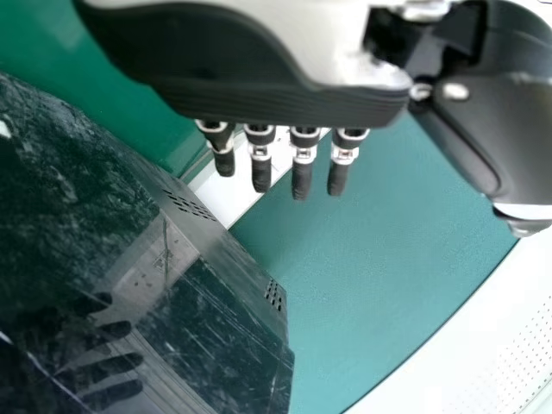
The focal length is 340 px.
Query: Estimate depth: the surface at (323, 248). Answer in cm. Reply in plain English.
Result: It's 74 centimetres away.
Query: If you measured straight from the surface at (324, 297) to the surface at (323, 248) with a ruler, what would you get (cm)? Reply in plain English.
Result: Best guess: 12 centimetres.
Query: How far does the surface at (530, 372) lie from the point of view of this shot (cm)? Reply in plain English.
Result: Its depth is about 68 centimetres.
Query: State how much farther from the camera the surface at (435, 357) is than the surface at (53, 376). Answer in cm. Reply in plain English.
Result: The surface at (435, 357) sits 65 centimetres further back.
